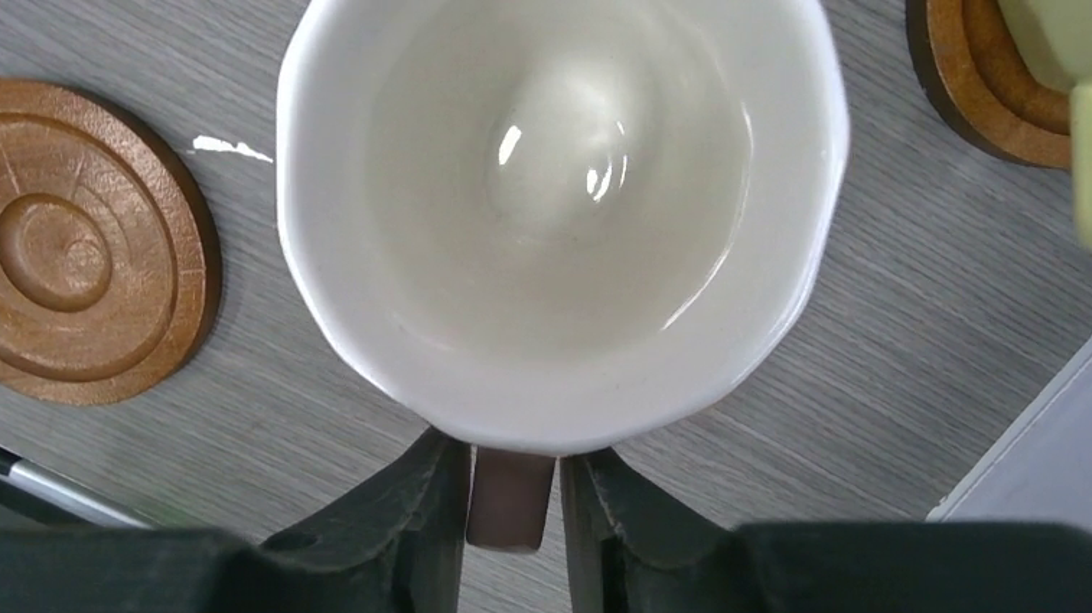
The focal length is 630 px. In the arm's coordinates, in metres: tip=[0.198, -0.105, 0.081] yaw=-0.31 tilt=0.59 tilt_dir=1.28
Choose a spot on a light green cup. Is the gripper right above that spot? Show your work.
Light green cup: at (1078, 36)
Where the gripper would land: (512, 429)
Gap right in the picture ≈ 0.130 m
Gap up in the picture ≈ 0.089 m
Picture right, in the arm's axes = (cos(yaw), sin(yaw)) = (cos(-0.31), sin(-0.31)) = (0.952, -0.305)
Picture up, in the arm's axes = (-sin(yaw), cos(yaw)) = (0.305, 0.952)
Move = gap right × picture right + gap up × picture up = 0.130 × (0.952, -0.305) + 0.089 × (0.305, 0.952) = (0.151, 0.045) m
New position = tip + move = (0.198, -0.105) + (0.151, 0.045) = (0.349, -0.060) m
Distance to move = √(0.151² + 0.045²) = 0.158 m
Lined up (within 0.02 m)? 0.158 ≥ 0.02, so no
